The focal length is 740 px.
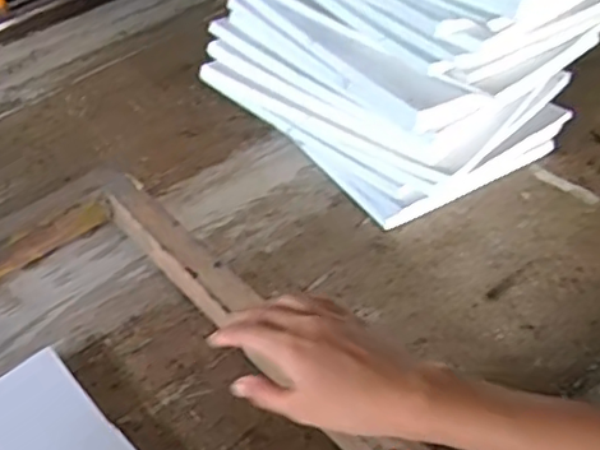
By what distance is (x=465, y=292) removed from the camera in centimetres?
65.1

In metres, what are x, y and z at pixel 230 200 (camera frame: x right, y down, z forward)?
(-0.071, -0.024, 0.733)

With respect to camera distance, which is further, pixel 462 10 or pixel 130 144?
pixel 130 144

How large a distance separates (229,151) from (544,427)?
0.474m

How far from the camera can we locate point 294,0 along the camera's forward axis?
0.701 m

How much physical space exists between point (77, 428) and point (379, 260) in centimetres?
29.8

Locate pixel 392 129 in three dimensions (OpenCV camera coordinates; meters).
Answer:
(0.076, -0.080, 0.630)

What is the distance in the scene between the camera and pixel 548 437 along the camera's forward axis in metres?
0.382

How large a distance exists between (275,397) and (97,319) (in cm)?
23.6

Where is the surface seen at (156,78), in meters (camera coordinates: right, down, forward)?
(-0.170, -0.173, 0.863)

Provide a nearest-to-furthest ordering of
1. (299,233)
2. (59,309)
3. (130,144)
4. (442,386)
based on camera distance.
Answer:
(442,386) < (59,309) < (299,233) < (130,144)

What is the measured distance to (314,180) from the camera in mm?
744

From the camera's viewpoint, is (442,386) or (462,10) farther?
(462,10)

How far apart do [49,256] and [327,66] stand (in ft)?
1.010

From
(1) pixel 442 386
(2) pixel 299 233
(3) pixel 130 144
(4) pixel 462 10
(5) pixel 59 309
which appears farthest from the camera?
(3) pixel 130 144

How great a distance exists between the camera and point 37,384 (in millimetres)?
561

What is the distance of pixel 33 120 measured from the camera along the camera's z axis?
818 mm

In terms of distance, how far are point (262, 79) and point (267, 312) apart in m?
0.301

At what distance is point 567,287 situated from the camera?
65.5 cm

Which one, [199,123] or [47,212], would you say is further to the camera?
[199,123]

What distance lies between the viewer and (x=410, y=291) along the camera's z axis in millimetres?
646

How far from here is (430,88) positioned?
601mm

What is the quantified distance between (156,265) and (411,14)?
0.299 metres
